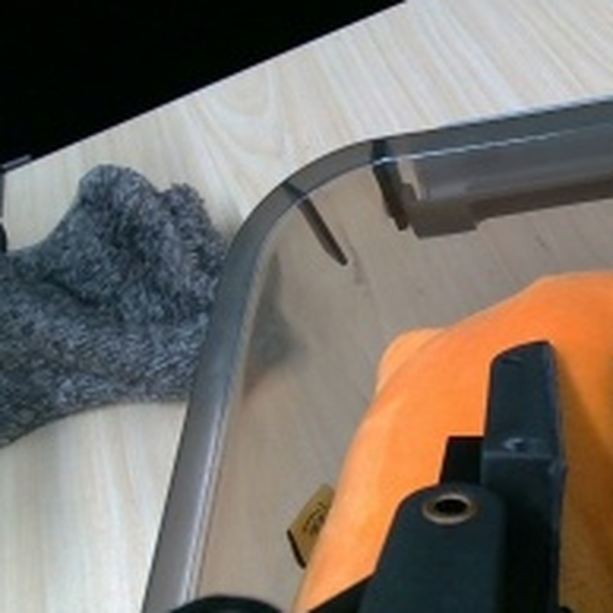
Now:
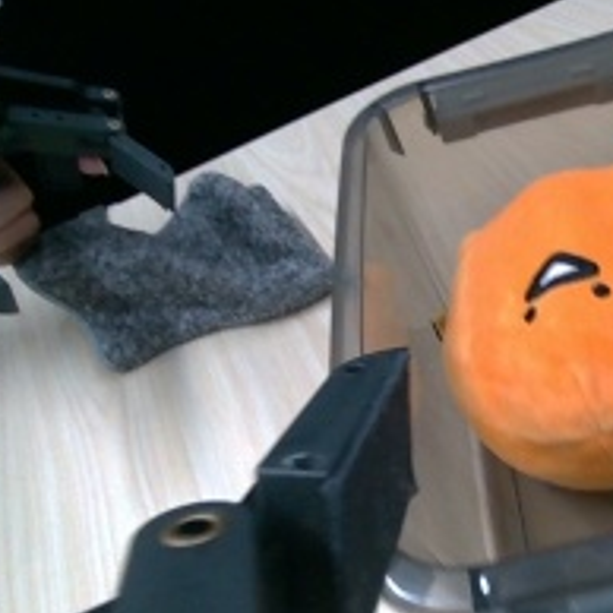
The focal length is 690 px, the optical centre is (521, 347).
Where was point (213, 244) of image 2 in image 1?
[107, 280]
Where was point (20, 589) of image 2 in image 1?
out of view
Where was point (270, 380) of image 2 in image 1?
hidden
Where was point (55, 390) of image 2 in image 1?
out of view
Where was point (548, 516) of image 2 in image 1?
out of view
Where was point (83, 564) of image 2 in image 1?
out of view
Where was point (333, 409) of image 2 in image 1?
on the gripper
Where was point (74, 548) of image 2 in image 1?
out of view
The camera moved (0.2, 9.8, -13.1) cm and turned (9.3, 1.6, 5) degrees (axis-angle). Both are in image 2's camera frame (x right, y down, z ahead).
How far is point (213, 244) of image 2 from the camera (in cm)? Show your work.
In image 1: (107, 280)
Lens distortion: small
Corrected for the turn = (107, 280) rotated by (-9.3, -1.6, -5) degrees = (80, 430)
Disparity in y = 430 − 244 = 186 px
Pixels from centre = 430 − 347 = 83 px
Depth = (focal length × move down − pixels from centre × move ahead) / disparity = (690 × 9.8 − 83 × (-13.1)) / 186 = (6762 − (-1087.3)) / 186 = 7849.3 / 186 = 42.2 cm
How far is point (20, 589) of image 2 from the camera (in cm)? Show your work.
In image 1: out of view, so can't triangulate
Estimated depth ≈ 32.5 cm
